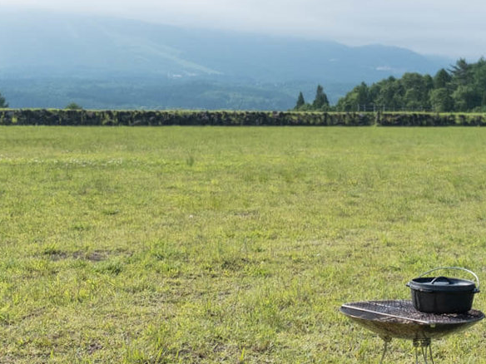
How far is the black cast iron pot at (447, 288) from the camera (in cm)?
425.0
